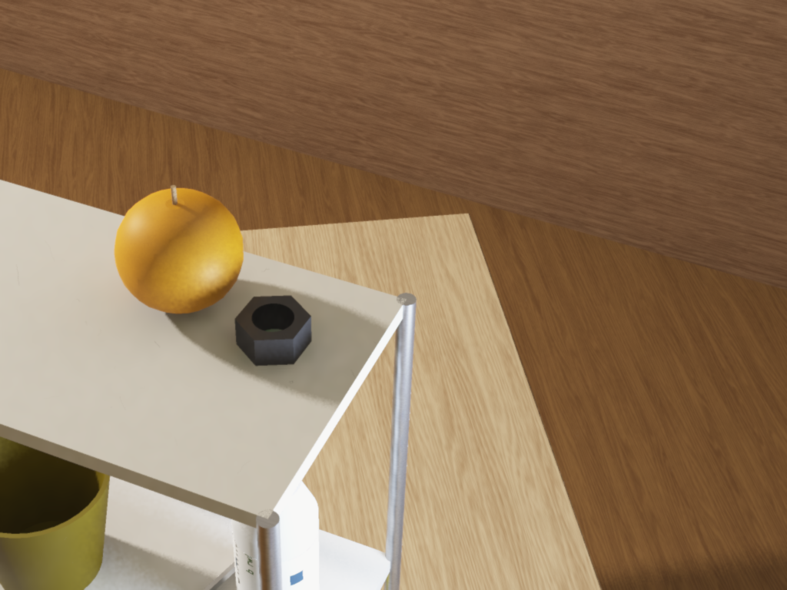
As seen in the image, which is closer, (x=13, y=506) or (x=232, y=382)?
(x=232, y=382)

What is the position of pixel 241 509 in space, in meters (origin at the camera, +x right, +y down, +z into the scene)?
(-0.065, 0.093, 0.549)

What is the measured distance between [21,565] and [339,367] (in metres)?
0.24

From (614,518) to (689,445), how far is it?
0.852 ft

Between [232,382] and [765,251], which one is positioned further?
[765,251]

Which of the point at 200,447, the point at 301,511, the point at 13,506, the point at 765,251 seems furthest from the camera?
the point at 765,251

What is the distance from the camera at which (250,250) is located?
1.71 meters

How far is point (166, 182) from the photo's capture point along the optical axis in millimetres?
3187

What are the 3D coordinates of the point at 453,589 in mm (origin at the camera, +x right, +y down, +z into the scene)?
(62, 301, 1302)

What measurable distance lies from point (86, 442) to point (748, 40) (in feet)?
7.54

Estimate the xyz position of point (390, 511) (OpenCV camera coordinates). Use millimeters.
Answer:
(-2, 129, 761)

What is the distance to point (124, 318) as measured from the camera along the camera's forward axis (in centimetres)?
64.0

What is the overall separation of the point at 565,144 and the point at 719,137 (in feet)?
1.18

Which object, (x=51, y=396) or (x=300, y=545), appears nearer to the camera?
(x=51, y=396)

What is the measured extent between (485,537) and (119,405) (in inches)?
32.27

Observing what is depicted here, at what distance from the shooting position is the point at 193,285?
0.61 metres

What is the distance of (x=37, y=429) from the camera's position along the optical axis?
580mm

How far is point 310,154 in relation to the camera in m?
3.29

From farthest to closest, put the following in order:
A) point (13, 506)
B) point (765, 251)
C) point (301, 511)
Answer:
1. point (765, 251)
2. point (13, 506)
3. point (301, 511)

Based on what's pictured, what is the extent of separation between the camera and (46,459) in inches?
30.64

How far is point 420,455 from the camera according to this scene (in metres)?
1.44

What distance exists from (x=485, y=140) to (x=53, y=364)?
8.173 ft

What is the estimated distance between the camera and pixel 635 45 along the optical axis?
2.73 m
